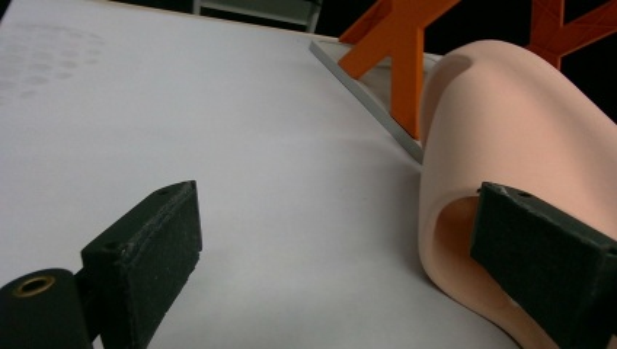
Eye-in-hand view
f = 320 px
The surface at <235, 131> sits 22.5 cm from the camera.
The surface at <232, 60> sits 31.4 cm from the camera.
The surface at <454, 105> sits 17.0 cm from the camera.
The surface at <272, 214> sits 17.6 cm from the camera.
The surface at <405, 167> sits 25.4 cm from the camera.
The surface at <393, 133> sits 28.8 cm from the camera.
